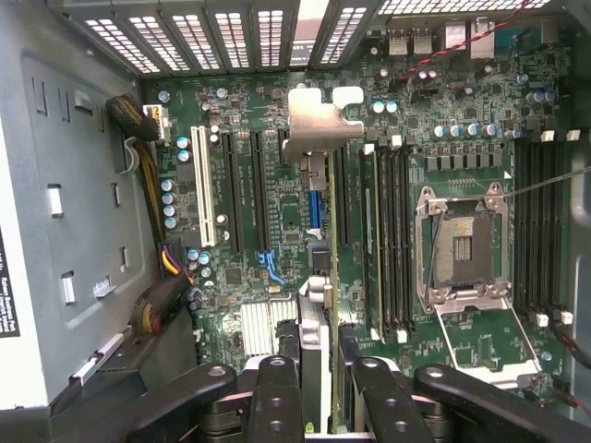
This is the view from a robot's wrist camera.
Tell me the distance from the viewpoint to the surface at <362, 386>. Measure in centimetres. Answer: approximately 9.6 centimetres
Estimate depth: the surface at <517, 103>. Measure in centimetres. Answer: approximately 27.9 centimetres
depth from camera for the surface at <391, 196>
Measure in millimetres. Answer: approximately 278 millimetres
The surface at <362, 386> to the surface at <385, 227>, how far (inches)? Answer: approximately 7.7 inches
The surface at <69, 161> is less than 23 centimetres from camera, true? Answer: yep
